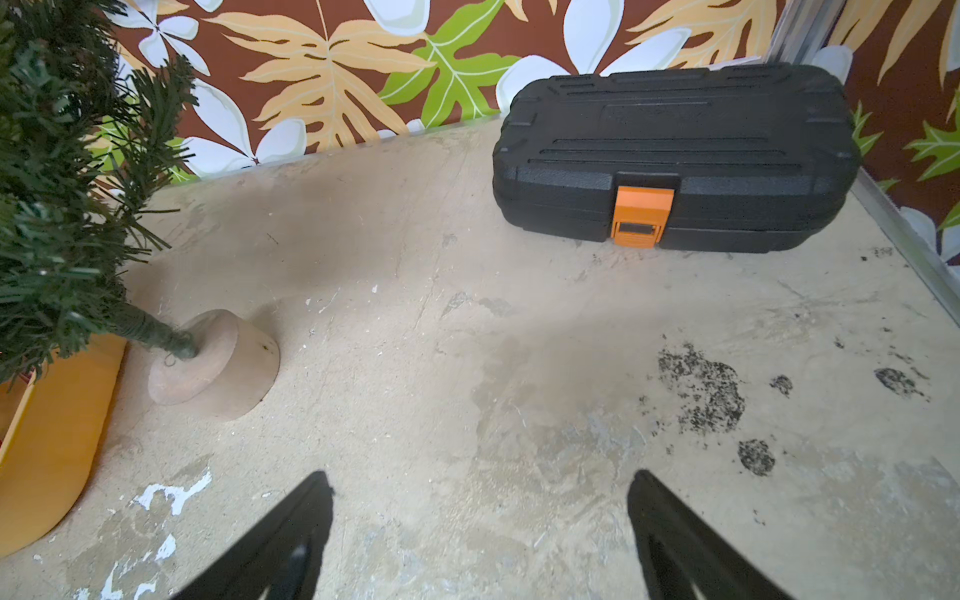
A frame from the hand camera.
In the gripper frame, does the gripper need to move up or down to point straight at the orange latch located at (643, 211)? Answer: You'd move up.
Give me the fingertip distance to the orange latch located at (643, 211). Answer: The orange latch located at (643, 211) is 22.2cm away.
